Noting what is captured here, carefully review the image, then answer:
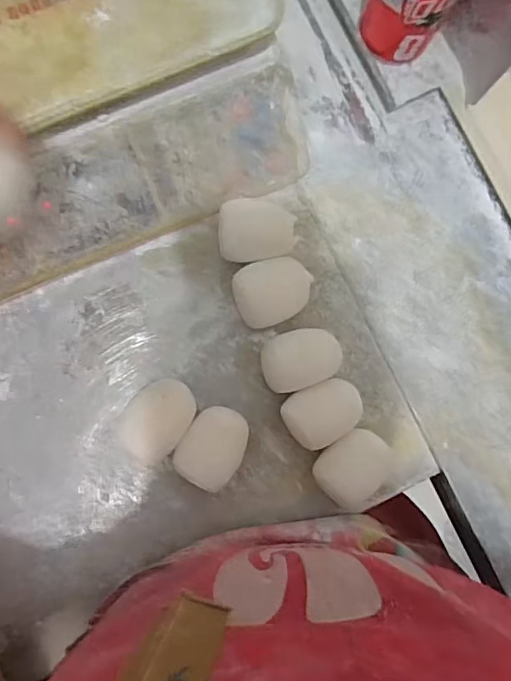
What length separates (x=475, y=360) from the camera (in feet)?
1.574

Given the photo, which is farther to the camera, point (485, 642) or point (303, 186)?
point (303, 186)

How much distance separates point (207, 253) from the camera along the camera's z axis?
0.466 m

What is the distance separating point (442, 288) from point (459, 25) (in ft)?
0.739

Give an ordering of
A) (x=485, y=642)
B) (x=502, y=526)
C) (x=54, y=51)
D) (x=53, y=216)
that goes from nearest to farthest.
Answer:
1. (x=485, y=642)
2. (x=54, y=51)
3. (x=53, y=216)
4. (x=502, y=526)

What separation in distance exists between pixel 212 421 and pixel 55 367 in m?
0.148

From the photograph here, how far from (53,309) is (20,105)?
161 millimetres

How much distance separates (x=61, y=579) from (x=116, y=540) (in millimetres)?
58

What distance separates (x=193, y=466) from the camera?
409mm

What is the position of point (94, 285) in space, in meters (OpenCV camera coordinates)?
(-0.141, -0.047, 0.451)

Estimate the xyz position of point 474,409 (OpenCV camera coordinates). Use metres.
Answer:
(0.197, 0.064, 0.474)

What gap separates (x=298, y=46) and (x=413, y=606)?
1.545ft

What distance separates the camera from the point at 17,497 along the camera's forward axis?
17.01 inches

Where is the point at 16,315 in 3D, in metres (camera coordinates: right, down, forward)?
(-0.208, -0.020, 0.443)

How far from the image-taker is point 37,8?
0.376 m

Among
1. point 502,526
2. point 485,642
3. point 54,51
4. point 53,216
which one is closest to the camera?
point 485,642

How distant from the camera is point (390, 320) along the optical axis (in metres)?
0.476

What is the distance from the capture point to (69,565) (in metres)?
0.430

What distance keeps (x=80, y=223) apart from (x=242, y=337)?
0.164 m

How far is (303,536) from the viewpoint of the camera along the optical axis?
40.1 cm

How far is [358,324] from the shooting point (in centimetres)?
47.2

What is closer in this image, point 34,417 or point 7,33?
point 7,33

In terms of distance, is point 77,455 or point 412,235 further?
point 412,235
